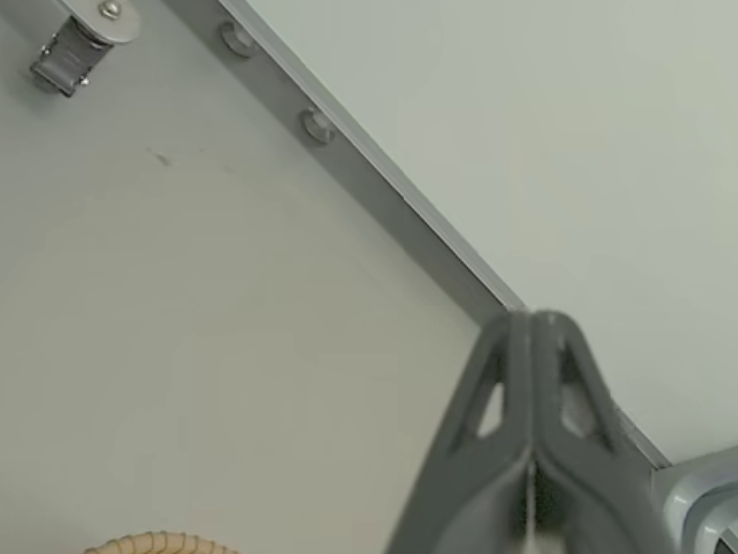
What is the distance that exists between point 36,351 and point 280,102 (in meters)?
0.351

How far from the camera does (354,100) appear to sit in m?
0.708

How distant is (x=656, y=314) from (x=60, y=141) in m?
0.535

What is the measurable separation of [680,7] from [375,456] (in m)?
0.440

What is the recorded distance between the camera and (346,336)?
724 millimetres

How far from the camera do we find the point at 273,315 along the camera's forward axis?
678 millimetres

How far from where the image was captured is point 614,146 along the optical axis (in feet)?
2.122

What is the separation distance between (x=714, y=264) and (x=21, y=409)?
558 mm

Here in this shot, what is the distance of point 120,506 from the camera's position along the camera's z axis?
534 mm

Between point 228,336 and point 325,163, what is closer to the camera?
point 228,336

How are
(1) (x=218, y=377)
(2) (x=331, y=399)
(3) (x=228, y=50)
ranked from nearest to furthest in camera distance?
(1) (x=218, y=377) → (2) (x=331, y=399) → (3) (x=228, y=50)

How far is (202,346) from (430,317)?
0.269m

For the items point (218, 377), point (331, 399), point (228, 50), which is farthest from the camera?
point (228, 50)

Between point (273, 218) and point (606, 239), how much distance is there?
30.0 centimetres

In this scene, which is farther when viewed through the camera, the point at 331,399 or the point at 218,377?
the point at 331,399

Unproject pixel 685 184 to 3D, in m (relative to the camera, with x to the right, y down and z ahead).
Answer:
(0.271, -0.080, 0.647)

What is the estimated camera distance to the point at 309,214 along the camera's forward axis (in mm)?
755

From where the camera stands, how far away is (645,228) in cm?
68.9

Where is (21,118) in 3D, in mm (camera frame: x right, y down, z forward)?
(-237, -110, 597)

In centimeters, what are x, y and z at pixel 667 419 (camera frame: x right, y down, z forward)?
(33.2, 15.9, 83.8)

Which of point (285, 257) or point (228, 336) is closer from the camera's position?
point (228, 336)

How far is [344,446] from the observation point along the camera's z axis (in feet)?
2.215

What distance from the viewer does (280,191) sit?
74.0 cm
